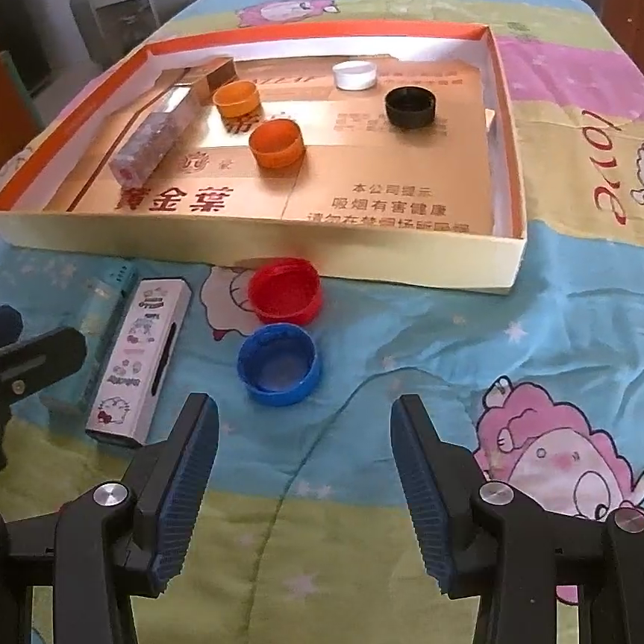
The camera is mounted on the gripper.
Between the cartoon quilt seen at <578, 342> and the shallow orange-rimmed box, the more distant from the lens is the shallow orange-rimmed box.
Going straight from the blue cap seen at <280, 365> to the white Hello Kitty lighter seen at <142, 365> covers 5.7 centimeters.
A gripper closing on the blue cap seen at <280, 365> needs an opening of about 3.1 centimeters.
The red cap seen at <285, 290> sits 19.5 centimeters from the camera.
